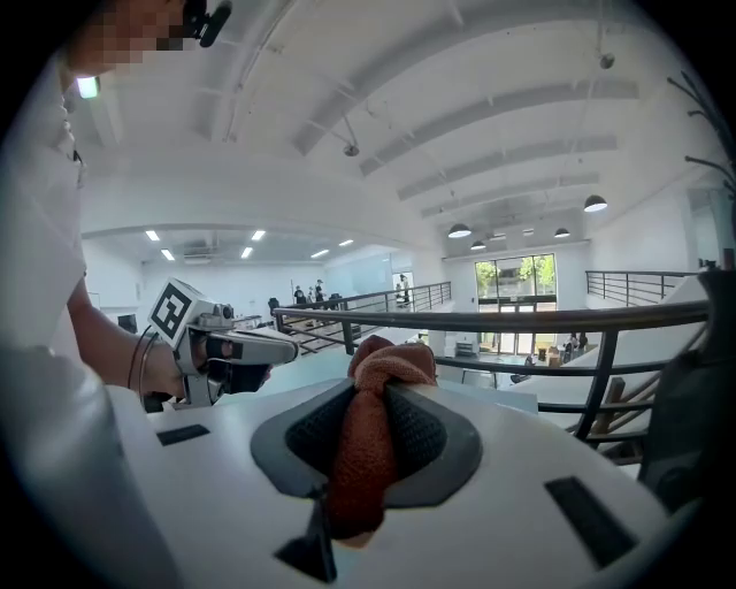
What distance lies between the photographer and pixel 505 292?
20.057 feet

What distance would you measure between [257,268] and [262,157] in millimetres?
4994

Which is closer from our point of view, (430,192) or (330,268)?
(430,192)

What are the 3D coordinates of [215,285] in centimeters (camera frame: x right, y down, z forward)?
(-565.5, -30.8, 514.9)

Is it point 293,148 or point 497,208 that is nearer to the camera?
point 293,148

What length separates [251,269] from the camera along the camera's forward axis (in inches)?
234.63

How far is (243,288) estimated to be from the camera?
5.831 metres

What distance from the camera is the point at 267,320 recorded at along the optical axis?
21.026 ft

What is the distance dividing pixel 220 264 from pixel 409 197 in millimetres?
6879

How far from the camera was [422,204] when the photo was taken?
16.501 feet

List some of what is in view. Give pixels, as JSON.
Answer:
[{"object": "cloth", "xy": [369, 442]}]

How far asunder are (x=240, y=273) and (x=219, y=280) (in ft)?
2.845

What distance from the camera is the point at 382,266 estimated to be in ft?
20.199

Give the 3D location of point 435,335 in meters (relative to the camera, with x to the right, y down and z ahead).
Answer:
(2.608, 1.631, 6.538)

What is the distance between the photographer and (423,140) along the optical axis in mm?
2484

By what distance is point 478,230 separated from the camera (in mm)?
5848

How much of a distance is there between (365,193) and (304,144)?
175.4 cm
